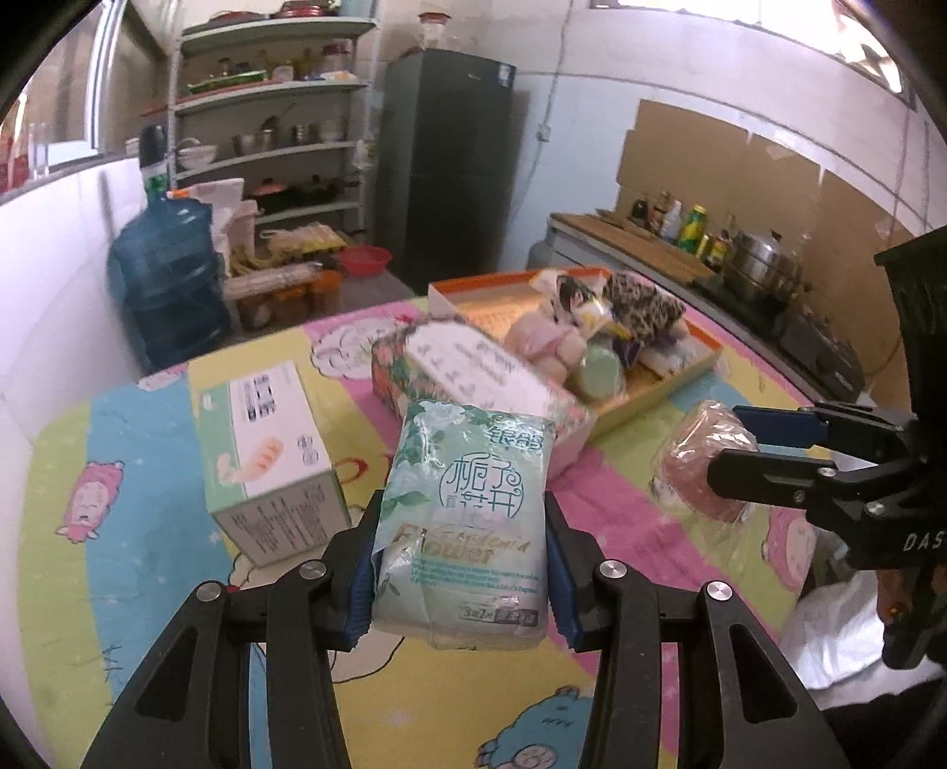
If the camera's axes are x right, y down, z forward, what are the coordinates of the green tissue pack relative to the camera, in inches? (0.0, 1.2, 3.8)
